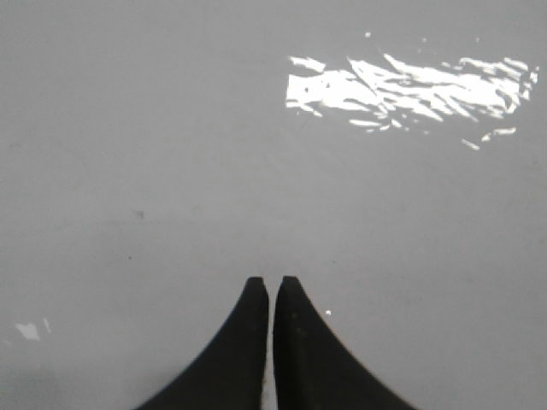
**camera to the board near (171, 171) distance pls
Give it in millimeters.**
184 millimeters.

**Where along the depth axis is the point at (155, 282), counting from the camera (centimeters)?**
17.0 centimeters.

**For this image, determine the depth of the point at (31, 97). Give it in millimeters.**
188 millimeters.

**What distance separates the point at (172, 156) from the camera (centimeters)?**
18.6 centimeters.

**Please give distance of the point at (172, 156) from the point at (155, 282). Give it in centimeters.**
5.4 centimeters.

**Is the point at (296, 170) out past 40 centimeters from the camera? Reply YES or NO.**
NO.

